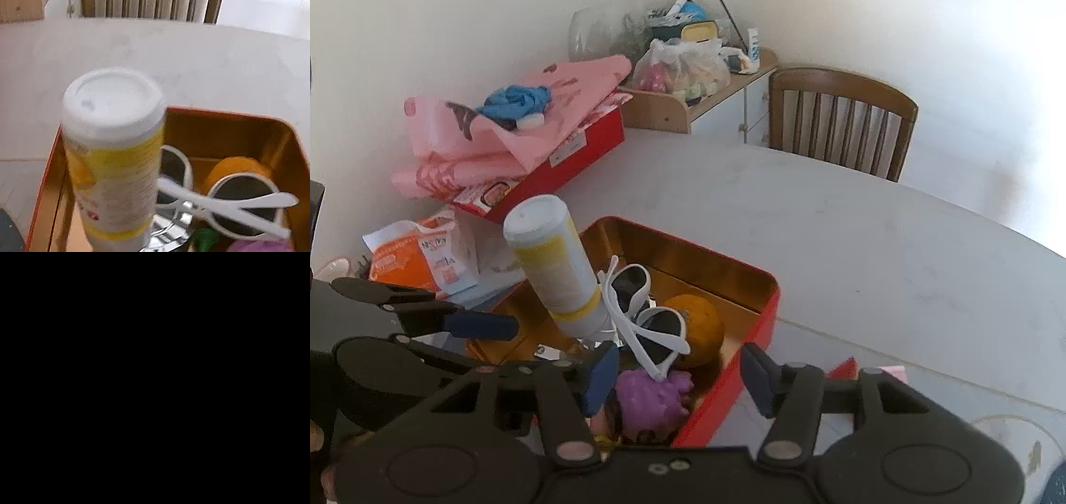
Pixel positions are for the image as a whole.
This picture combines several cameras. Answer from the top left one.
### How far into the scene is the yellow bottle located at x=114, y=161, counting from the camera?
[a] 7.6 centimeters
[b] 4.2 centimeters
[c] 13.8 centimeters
[c]

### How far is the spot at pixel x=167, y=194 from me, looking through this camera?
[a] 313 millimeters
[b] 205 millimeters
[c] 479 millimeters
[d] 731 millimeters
[b]

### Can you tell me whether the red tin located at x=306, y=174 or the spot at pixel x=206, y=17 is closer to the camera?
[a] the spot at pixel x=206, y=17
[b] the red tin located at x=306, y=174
[b]

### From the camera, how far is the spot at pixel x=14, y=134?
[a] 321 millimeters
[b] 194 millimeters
[a]

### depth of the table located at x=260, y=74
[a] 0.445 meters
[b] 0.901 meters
[a]

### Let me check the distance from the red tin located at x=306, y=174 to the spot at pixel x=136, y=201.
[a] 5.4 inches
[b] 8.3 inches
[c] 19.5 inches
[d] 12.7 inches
[a]

